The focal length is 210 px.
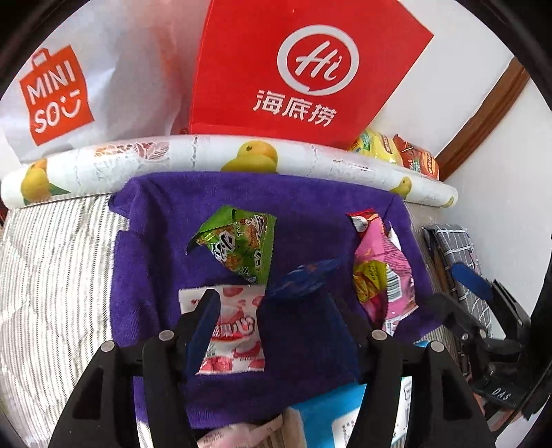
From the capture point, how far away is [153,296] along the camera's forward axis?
137 mm

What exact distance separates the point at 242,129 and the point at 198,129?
5.1 centimetres

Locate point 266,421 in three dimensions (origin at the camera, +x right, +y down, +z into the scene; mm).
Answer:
(-4, 125, 105)

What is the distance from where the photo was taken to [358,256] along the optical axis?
8.11 inches

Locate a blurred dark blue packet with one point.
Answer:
(303, 279)

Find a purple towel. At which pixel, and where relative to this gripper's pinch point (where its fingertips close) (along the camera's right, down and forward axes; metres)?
(155,241), offset (-0.097, -0.033, 0.026)

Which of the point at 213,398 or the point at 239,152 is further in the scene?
the point at 239,152

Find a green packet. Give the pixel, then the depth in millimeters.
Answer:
(241, 245), 154 millimeters

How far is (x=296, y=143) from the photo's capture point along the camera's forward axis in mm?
207

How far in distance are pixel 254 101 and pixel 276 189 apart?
101 mm

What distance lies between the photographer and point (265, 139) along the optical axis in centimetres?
19.3

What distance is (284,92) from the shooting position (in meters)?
0.182

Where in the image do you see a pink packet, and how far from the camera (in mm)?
(383,272), 148 mm

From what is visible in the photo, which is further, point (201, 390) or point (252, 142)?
point (252, 142)

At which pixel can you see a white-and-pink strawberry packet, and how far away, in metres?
[234,331], 0.145 metres

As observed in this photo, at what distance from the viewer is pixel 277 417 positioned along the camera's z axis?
4.23 inches

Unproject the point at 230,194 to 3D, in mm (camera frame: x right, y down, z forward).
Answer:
(-42, -45, 203)

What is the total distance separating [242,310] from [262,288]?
0.025m

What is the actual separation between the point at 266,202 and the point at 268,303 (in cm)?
10.4

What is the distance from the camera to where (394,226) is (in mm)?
271

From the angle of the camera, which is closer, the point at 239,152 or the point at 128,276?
the point at 128,276

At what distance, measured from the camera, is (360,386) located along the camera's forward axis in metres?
0.118
